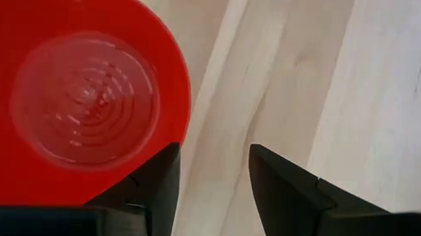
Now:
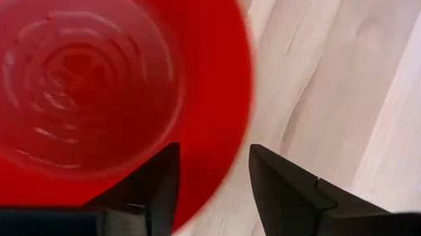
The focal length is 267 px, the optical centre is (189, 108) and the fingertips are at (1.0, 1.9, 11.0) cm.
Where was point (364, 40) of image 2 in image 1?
[301, 69]
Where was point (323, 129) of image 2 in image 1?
[276, 134]
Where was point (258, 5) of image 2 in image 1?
[219, 49]
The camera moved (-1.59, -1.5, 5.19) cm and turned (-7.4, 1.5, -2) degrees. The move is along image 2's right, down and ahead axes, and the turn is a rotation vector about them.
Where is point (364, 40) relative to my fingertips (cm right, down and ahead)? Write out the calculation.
Match in image 1: (301, 69)
Lens distortion: small
With the camera's turn undone = (301, 69) rotated by (7.4, -1.5, 2) degrees = (298, 37)
Shift in x = 298 − 364 = -66 px
Pixels from centre = 298 − 189 = 109 px
Depth = (focal length × move right − pixels from centre × move ahead) ÷ shift = (267 × (-1.59) − 109 × 5.19) ÷ (-66) = (-424.53 − 565.71) ÷ (-66) = -990.24 ÷ (-66) = 15.0 cm
Right of the camera ≈ 10.0 cm
Down from the camera ≈ -3.9 cm
From the fingertips = (right, down, depth) − fingertips = (10.0, -3.9, 15.0) − (1.0, 1.9, 11.0) = (9.0, -5.8, 4.0) cm
If I closed now, would that point be between the fingertips? no
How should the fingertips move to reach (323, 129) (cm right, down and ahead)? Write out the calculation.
Match in image 1: (276, 134)
Lens distortion: small
With the camera's turn undone = (276, 134) rotated by (7.4, -1.5, 2) degrees = (268, 102)
Shift in x = 268 − 323 = -55 px
Pixels from centre = 268 − 189 = 79 px
Depth = (focal length × move right − pixels from centre × move ahead) ÷ shift = (267 × (-1.59) − 79 × 5.19) ÷ (-55) = (-424.53 − 410.01) ÷ (-55) = -834.54 ÷ (-55) = 15.2 cm
Right of the camera = (x − centre x) × depth ÷ focal length = (323 − 189) × 15.2 ÷ 267 = 7.6 cm
Down from the camera = (y − centre y) × depth ÷ focal length = (129 − 108) × 15.2 ÷ 267 = 1.2 cm
From the fingertips = (right, down, depth) − fingertips = (7.6, 1.2, 15.2) − (1.0, 1.9, 11.0) = (6.6, -0.7, 4.2) cm
If I closed now, would that point be between the fingertips? no
